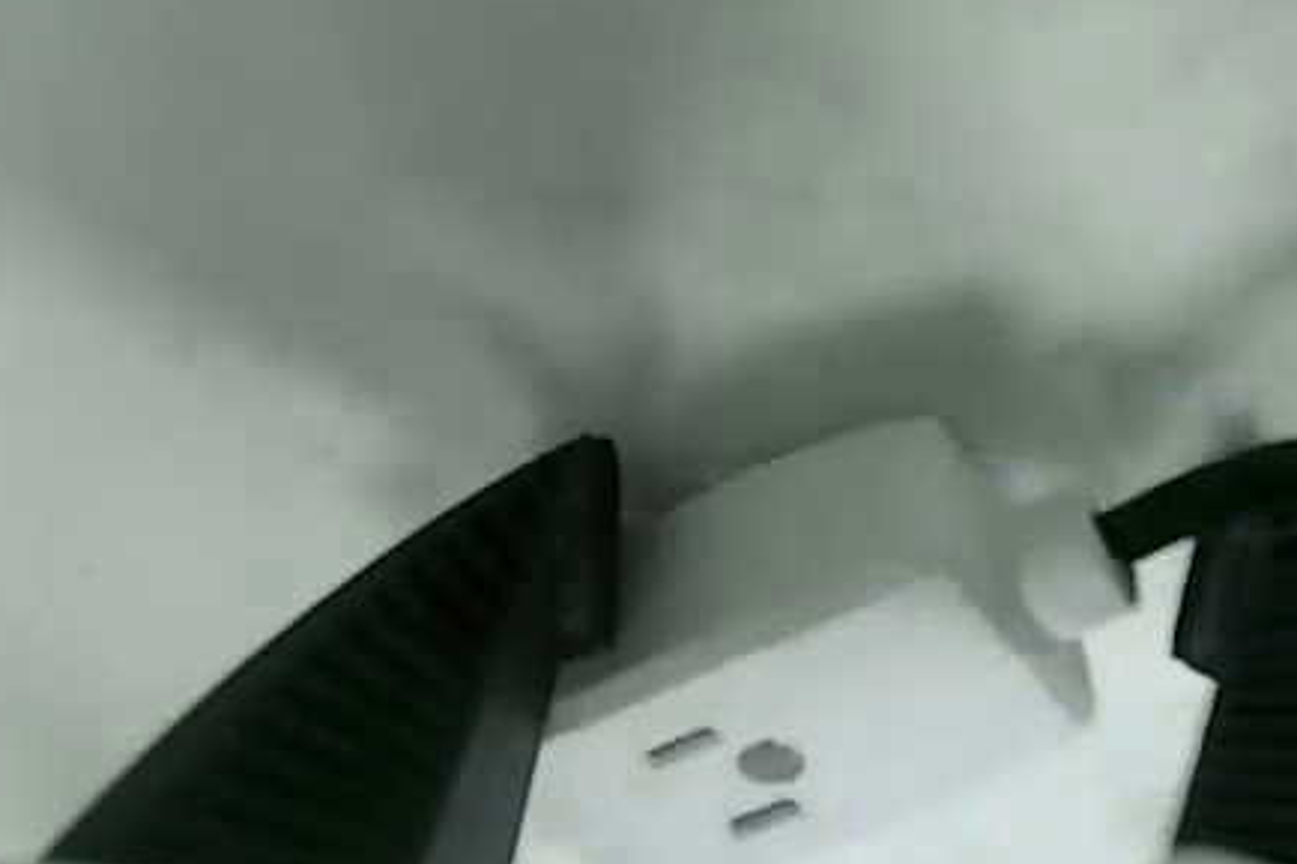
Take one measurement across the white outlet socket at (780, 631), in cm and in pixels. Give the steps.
Real size ≈ 3.8 cm
Endpoints: (727, 482), (856, 839)
Size in pixels = √((856 - 727)² + (839 - 482)²) = 380 px
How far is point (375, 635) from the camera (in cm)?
10.1
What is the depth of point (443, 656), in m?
0.100
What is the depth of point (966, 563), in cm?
11.6
